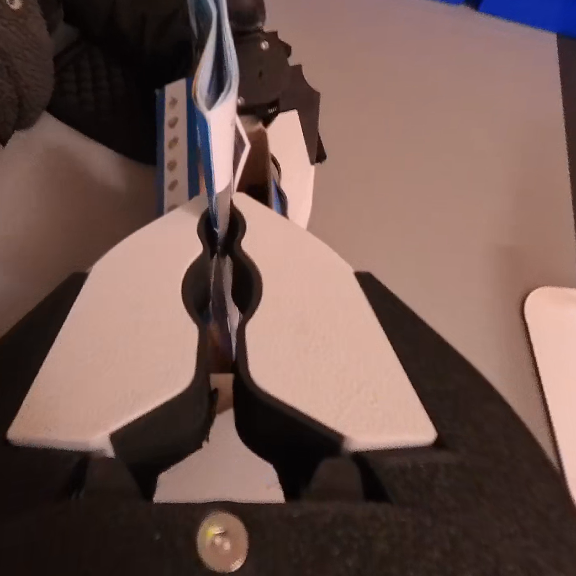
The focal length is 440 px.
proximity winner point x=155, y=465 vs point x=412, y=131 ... Point x=155, y=465.
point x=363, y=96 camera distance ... 49.2 cm.
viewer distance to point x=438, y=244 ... 44.2 cm.
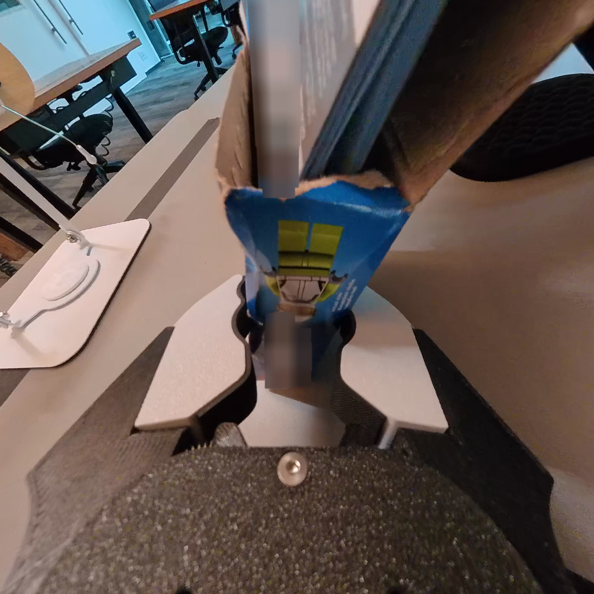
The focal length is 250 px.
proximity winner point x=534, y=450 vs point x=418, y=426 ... Point x=418, y=426.
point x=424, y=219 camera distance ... 24.4 cm.
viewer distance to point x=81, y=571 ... 3.7 cm.
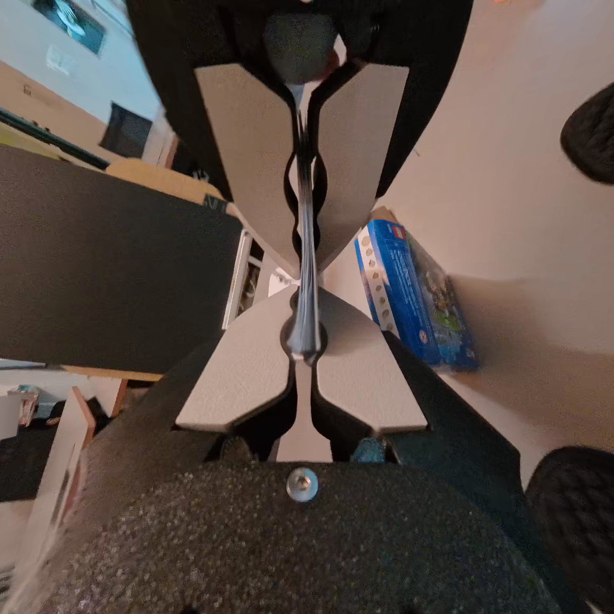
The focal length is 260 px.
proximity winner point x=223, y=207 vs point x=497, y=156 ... Point x=497, y=156.
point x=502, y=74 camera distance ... 39.5 cm.
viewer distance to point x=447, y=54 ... 7.6 cm.
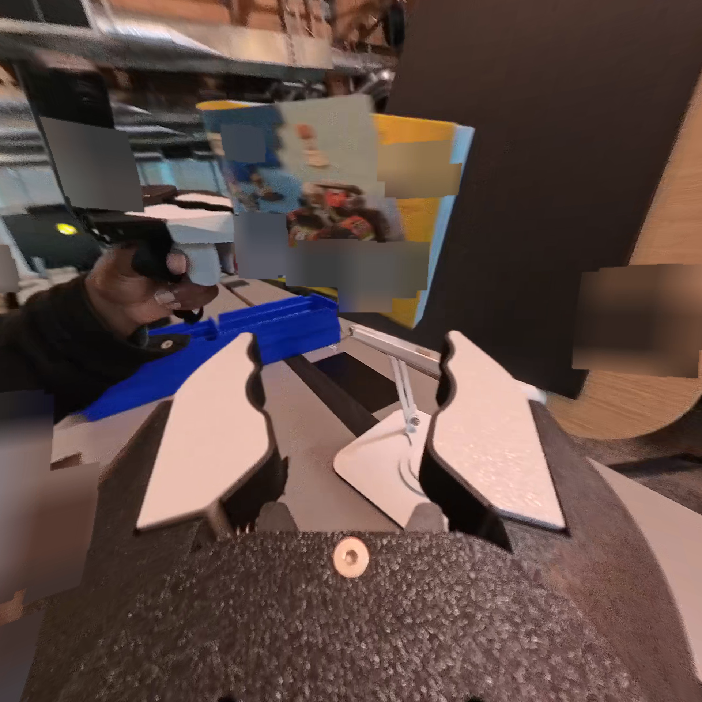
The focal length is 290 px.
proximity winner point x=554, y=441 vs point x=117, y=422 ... Point x=554, y=441.
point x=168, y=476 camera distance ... 6.7 cm.
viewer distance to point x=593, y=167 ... 18.2 cm.
